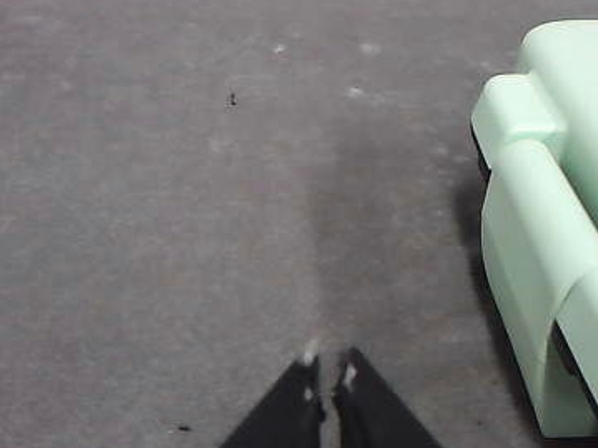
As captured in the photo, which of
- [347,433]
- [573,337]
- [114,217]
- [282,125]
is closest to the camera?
[347,433]

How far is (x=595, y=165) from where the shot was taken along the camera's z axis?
0.806ft

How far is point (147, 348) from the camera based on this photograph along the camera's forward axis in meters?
0.287

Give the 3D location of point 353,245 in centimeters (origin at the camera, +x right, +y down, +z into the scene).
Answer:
(2.5, 1.0, 33.9)

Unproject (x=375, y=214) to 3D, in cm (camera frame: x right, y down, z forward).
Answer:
(3.7, -0.5, 35.9)

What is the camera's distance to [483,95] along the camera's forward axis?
30.1 centimetres

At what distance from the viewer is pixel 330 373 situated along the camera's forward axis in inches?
10.93

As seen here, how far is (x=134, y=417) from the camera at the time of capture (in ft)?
0.858

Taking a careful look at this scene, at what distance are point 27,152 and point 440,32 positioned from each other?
0.998ft

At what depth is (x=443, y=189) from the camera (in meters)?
0.377

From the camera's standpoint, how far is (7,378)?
0.274 metres

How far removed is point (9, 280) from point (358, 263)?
0.145 m

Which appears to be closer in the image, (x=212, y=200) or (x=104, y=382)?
(x=104, y=382)

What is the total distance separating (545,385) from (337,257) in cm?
11.9

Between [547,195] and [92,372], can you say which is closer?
[547,195]

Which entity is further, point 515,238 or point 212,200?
point 212,200

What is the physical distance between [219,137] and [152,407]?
18.8 centimetres

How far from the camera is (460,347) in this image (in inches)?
11.32

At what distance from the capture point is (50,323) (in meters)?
0.297

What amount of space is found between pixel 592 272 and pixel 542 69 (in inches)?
4.77

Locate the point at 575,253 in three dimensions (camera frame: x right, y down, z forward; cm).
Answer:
(8.0, 0.9, 21.7)

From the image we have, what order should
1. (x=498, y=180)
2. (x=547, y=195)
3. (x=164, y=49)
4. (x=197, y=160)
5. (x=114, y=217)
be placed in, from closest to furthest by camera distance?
(x=547, y=195)
(x=498, y=180)
(x=114, y=217)
(x=197, y=160)
(x=164, y=49)

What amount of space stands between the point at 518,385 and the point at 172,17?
1.312 ft
